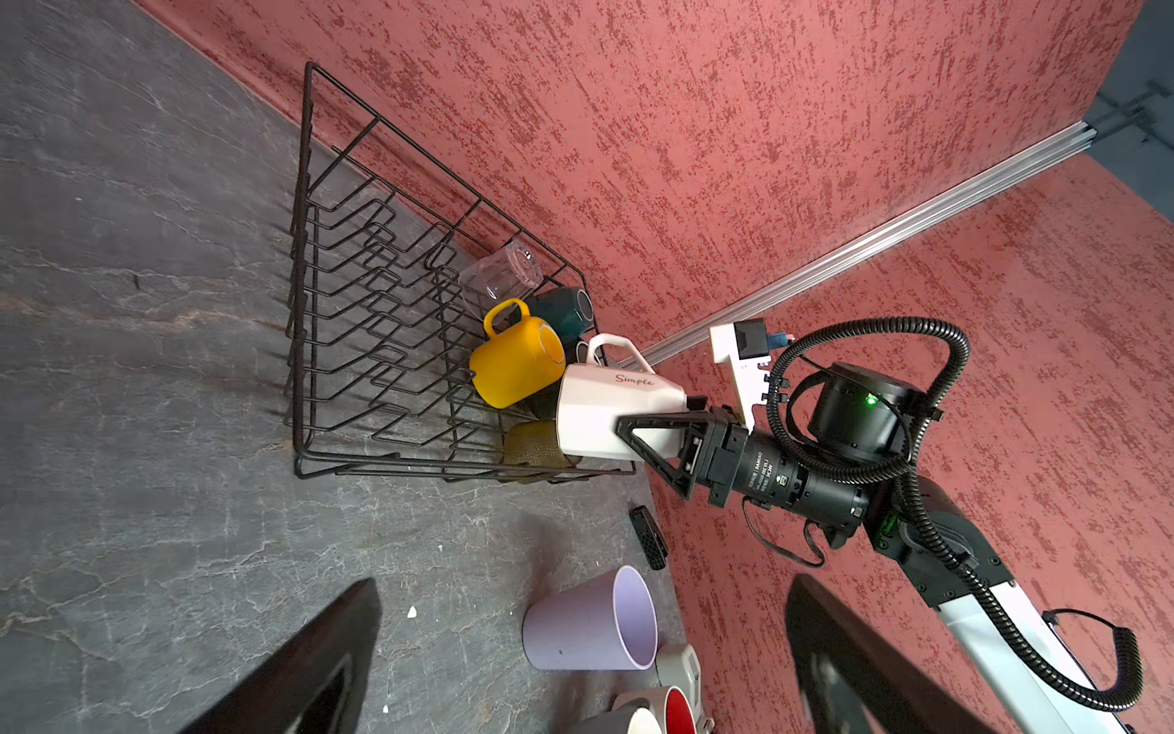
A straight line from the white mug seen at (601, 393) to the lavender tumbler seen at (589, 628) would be 22 centimetres long.
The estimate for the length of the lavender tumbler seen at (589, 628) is 14 centimetres.
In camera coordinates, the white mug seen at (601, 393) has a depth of 37 centimetres.
